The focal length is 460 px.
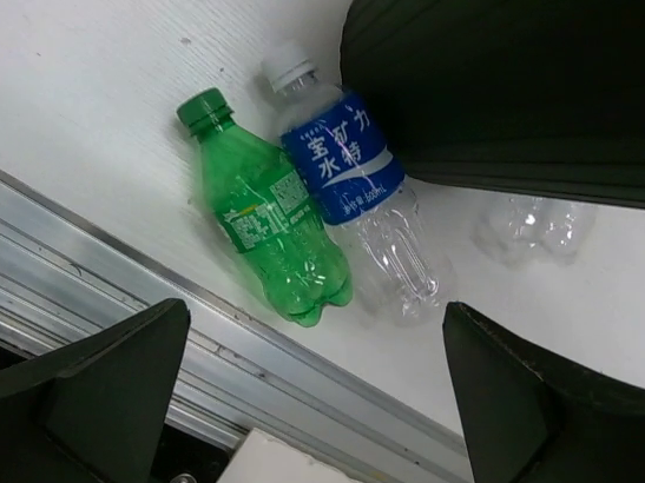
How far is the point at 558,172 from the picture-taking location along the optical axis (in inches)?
7.91

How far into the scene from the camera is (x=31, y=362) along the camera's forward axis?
9.4 cm

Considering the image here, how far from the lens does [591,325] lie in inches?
18.23

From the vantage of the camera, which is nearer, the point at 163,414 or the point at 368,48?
the point at 163,414

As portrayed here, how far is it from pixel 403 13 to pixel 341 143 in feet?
0.26

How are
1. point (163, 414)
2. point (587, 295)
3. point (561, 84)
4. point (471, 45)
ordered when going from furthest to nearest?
point (587, 295), point (471, 45), point (561, 84), point (163, 414)

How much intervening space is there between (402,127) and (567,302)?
0.28 meters

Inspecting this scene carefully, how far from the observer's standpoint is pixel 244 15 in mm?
316

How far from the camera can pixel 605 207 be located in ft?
1.48

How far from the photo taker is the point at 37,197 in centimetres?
28.9

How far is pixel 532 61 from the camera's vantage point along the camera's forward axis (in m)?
0.17

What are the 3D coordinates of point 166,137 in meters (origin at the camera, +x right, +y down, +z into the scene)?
(-0.103, -0.069, 0.309)

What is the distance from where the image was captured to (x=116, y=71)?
11.59 inches

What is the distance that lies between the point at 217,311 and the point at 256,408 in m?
0.08

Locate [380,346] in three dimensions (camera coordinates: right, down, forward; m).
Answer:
(0.048, 0.088, 0.383)

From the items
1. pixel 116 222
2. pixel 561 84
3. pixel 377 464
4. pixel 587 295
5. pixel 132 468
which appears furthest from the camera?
pixel 587 295

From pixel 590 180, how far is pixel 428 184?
193 mm

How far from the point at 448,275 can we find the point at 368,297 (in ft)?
0.24

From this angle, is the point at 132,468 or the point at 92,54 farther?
the point at 92,54

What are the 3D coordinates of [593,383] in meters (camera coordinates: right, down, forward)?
(0.048, 0.025, 0.079)

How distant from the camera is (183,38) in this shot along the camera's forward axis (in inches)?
12.02

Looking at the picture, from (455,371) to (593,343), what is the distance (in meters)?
0.42
